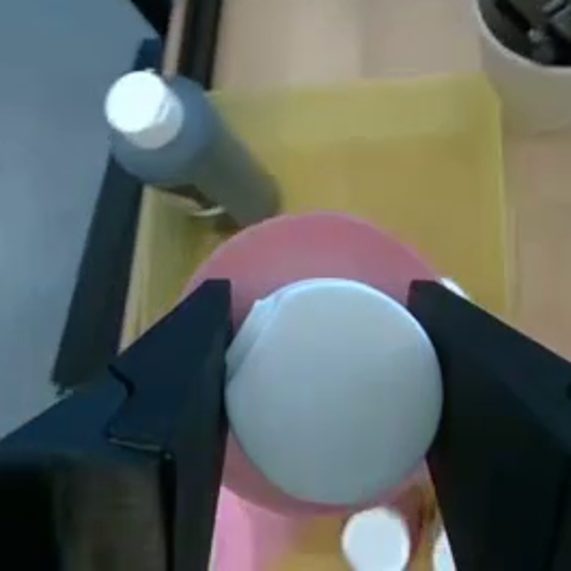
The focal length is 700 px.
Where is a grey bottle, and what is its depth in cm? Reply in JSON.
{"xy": [175, 147], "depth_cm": 30.3}
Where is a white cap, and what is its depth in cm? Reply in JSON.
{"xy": [143, 106], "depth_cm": 28.8}
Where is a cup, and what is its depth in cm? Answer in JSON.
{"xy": [554, 95], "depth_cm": 33.6}
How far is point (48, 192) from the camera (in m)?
1.471
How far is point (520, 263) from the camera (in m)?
0.386
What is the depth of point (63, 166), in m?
1.482
